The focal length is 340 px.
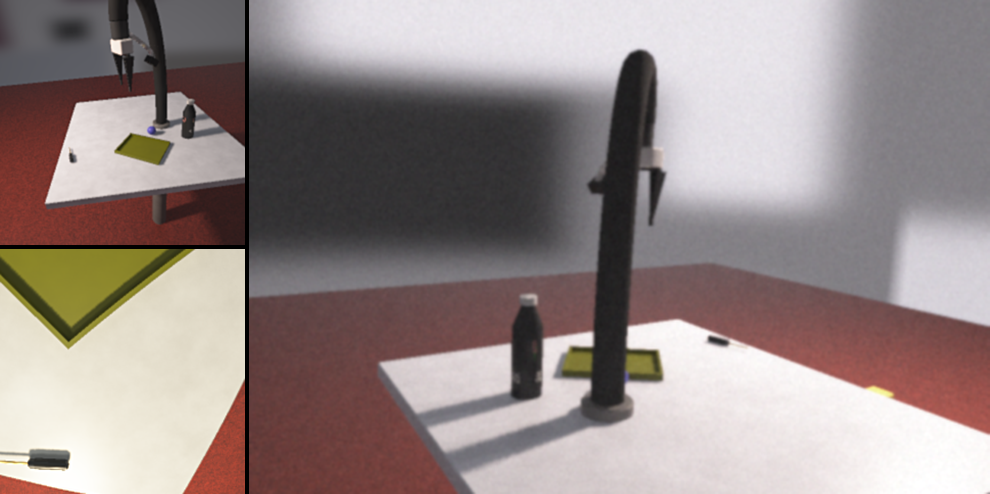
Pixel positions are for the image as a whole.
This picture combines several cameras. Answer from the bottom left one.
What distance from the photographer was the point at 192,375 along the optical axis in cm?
40.2

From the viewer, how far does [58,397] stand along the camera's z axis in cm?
41.1

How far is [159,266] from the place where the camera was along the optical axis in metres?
0.337

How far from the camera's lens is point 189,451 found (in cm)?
45.6

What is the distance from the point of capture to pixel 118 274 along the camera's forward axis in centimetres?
34.3

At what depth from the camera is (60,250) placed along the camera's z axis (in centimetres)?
32.9

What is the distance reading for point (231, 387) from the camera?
410 mm
